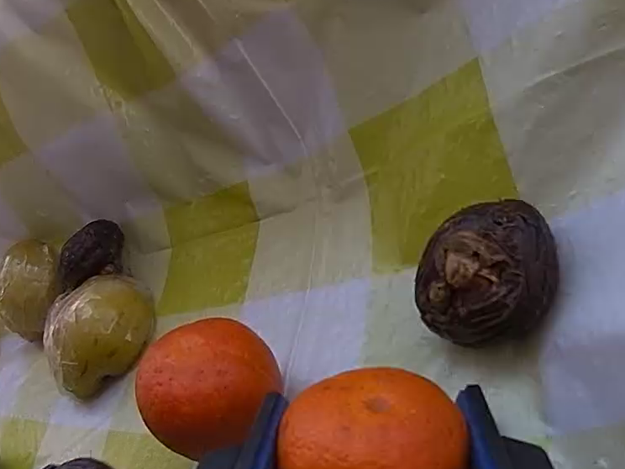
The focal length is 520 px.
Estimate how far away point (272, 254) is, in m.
0.20
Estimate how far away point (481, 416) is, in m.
0.10
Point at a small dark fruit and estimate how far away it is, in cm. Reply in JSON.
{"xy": [486, 281], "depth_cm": 12.3}
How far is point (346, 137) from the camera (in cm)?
18.4
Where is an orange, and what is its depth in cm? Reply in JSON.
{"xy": [375, 445], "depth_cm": 9.2}
